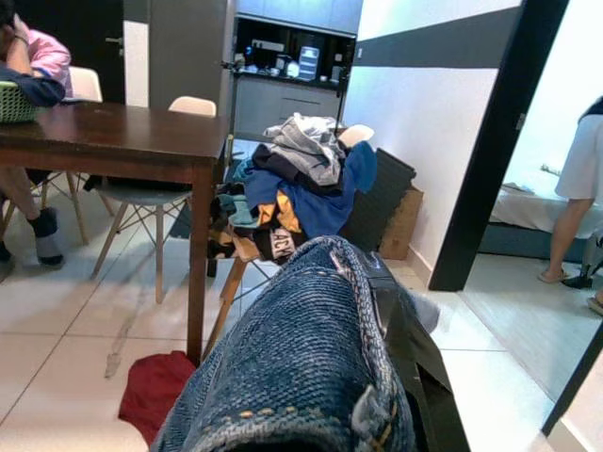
Give a pixel on the denim, and its distance along the optical axis in centimeters.
[301, 378], 6.3 cm
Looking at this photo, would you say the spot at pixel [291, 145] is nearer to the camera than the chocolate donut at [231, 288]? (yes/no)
chocolate donut not visible
